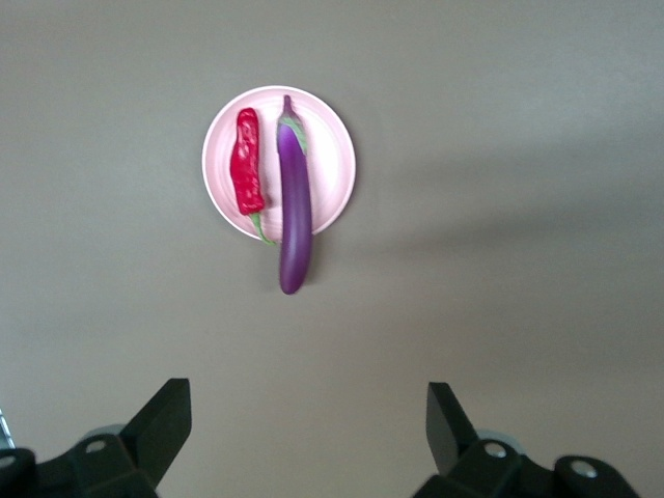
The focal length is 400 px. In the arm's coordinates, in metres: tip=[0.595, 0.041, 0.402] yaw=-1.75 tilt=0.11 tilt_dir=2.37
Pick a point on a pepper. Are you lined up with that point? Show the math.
Pepper: pixel (245, 158)
Spot straight below the gripper: (345, 247)
Offset right in the picture ≈ -0.124 m
Offset up in the picture ≈ 0.121 m
Picture right, in the arm's axes = (cos(yaw), sin(yaw)) = (cos(-1.75), sin(-1.75)) = (-0.178, -0.984)
Picture up, in the arm's axes = (-sin(yaw), cos(yaw)) = (0.984, -0.178)
Move = offset right × picture right + offset up × picture up = -0.124 × (-0.178, -0.984) + 0.121 × (0.984, -0.178) = (0.141, 0.100) m
Target = tip + move = (0.595, 0.041) + (0.141, 0.100) = (0.736, 0.141) m
Length of the move = √(0.141² + 0.100²) = 0.173 m
Lined up (within 0.02 m)? 0.173 ≥ 0.02, so no
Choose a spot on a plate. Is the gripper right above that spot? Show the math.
Plate: pixel (330, 155)
Spot straight below the gripper: (345, 247)
Offset right in the picture ≈ -0.017 m
Offset up in the picture ≈ 0.124 m
Picture right, in the arm's axes = (cos(yaw), sin(yaw)) = (cos(-1.75), sin(-1.75)) = (-0.178, -0.984)
Picture up, in the arm's axes = (-sin(yaw), cos(yaw)) = (0.984, -0.178)
Move = offset right × picture right + offset up × picture up = -0.017 × (-0.178, -0.984) + 0.124 × (0.984, -0.178) = (0.125, -0.005) m
Target = tip + move = (0.595, 0.041) + (0.125, -0.005) = (0.720, 0.036) m
Length of the move = √(0.125² + (-0.005)²) = 0.125 m
Lined up (within 0.02 m)? 0.125 ≥ 0.02, so no
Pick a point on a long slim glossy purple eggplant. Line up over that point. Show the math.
Long slim glossy purple eggplant: pixel (292, 140)
Spot straight below the gripper: (345, 247)
Offset right in the picture ≈ -0.062 m
Offset up in the picture ≈ 0.141 m
Picture right, in the arm's axes = (cos(yaw), sin(yaw)) = (cos(-1.75), sin(-1.75)) = (-0.178, -0.984)
Picture up, in the arm's axes = (-sin(yaw), cos(yaw)) = (0.984, -0.178)
Move = offset right × picture right + offset up × picture up = -0.062 × (-0.178, -0.984) + 0.141 × (0.984, -0.178) = (0.150, 0.036) m
Target = tip + move = (0.595, 0.041) + (0.150, 0.036) = (0.745, 0.077) m
Length of the move = √(0.150² + 0.036²) = 0.154 m
Already lined up (within 0.02 m)? 0.154 ≥ 0.02, so no
